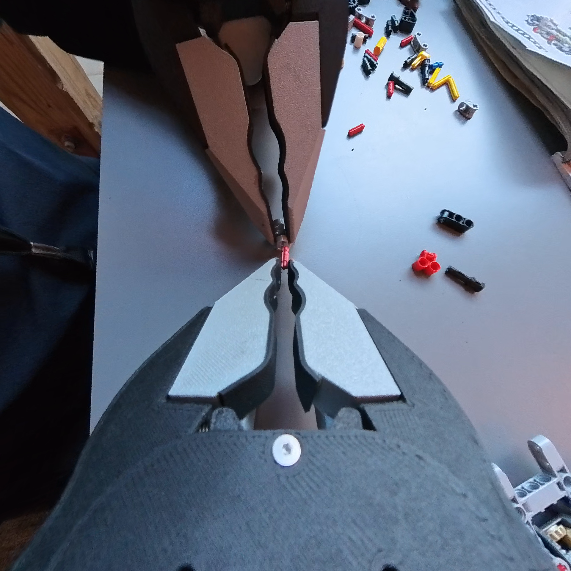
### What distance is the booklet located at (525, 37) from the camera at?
Approximately 21.9 cm.

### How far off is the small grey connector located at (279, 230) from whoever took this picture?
15.5 cm from the camera.

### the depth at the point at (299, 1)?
Estimated at 10.4 cm.

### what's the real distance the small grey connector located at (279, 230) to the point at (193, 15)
About 10.4 cm, straight-line.

